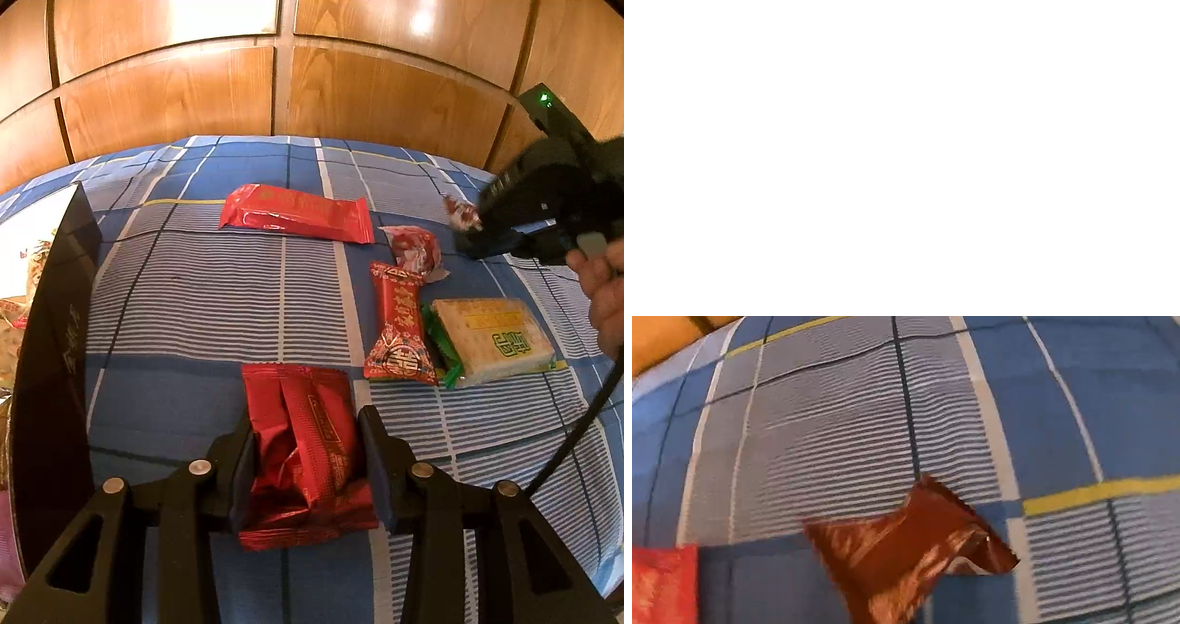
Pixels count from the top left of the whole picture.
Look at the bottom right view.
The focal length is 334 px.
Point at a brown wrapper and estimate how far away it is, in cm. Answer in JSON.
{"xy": [908, 561], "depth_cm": 10.9}
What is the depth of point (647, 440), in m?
0.212
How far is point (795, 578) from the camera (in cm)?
14.0
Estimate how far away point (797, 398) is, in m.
0.177
